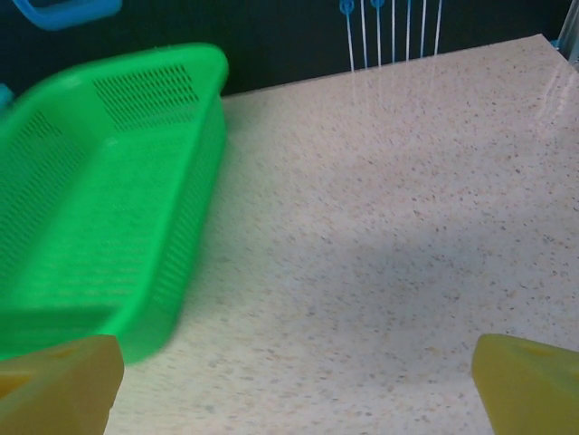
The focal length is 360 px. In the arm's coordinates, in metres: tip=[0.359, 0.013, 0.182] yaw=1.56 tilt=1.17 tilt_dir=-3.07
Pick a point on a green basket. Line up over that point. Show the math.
Green basket: at (172, 299)
Spot straight below the gripper: below the image
Gap right in the image ≈ -0.129 m
Gap up in the image ≈ 0.105 m
Image right, in the arm's axes = (cos(yaw), sin(yaw)) = (cos(1.56), sin(1.56)) = (0.011, 1.000)
Image up, in the arm's axes = (-sin(yaw), cos(yaw)) = (-1.000, 0.011)
Move = gap right × image right + gap up × image up = -0.129 × (0.011, 1.000) + 0.105 × (-1.000, 0.011) = (-0.106, -0.128) m
New position = tip + move = (0.359, 0.013) + (-0.106, -0.128) = (0.253, -0.115) m
Distance to move = √((-0.106)² + (-0.128)²) = 0.166 m
Already lined up (within 0.02 m)? 0.166 ≥ 0.02, so no
